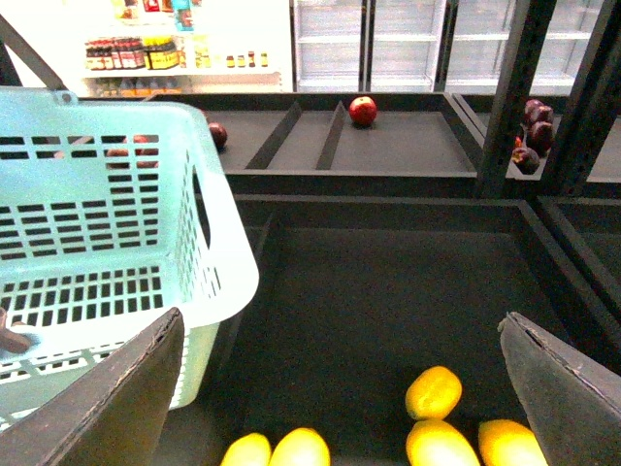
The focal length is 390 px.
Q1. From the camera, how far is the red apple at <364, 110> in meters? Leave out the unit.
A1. 1.32

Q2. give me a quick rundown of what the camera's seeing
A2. It looks like a simulated grocery display, with dark bins and a pale mint slotted basket on the left. A few yellow oval fruits lie near the front and some dark red produce sits further back. Behind that are shelves with rows of small jars and bottles, and gripper fingers show at the lower left and right edges.

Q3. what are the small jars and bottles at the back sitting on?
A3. a light-coloured shelf

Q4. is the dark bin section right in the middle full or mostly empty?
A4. It's mostly empty.

